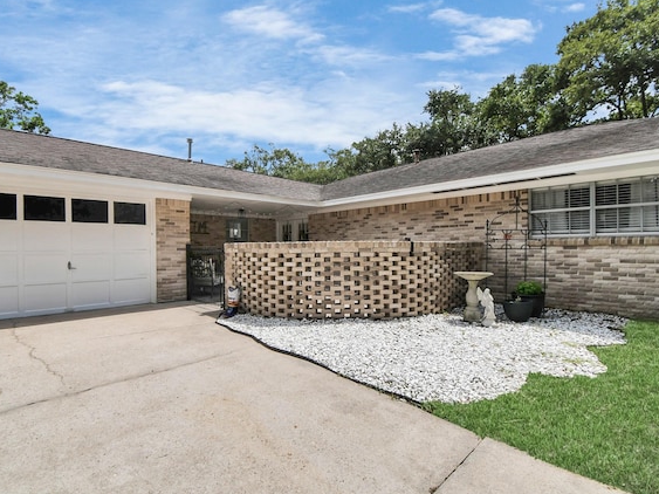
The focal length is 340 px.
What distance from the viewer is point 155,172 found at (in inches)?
346

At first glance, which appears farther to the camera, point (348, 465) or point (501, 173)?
point (501, 173)

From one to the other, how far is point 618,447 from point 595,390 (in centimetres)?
108

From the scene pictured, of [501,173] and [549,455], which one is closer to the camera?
[549,455]

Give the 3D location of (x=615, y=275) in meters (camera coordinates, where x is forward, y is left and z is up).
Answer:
(6.88, -5.53, -0.56)

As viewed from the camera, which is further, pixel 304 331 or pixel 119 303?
pixel 119 303

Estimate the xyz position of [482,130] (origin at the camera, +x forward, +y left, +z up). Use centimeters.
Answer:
(2400, -1047, 800)

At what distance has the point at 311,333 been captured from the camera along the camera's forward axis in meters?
5.49

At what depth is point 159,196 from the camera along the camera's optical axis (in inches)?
337

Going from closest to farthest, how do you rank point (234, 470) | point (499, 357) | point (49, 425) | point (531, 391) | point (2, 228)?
point (234, 470), point (49, 425), point (531, 391), point (499, 357), point (2, 228)

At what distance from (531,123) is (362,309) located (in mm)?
23071

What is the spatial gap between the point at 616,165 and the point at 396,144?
21691mm

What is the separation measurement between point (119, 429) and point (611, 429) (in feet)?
12.8

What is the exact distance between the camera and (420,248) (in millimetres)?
6624

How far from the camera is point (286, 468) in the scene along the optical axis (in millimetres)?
2312

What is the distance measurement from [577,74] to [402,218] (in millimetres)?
17323

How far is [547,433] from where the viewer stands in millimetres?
2731

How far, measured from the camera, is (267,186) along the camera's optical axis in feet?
40.6

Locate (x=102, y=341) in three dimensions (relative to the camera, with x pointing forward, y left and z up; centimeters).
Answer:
(515, 350, -145)

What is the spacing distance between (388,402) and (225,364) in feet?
6.73

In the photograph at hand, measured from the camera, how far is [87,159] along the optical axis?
787cm

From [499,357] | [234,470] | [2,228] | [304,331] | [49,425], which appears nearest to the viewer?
[234,470]

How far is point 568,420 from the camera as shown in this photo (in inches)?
115
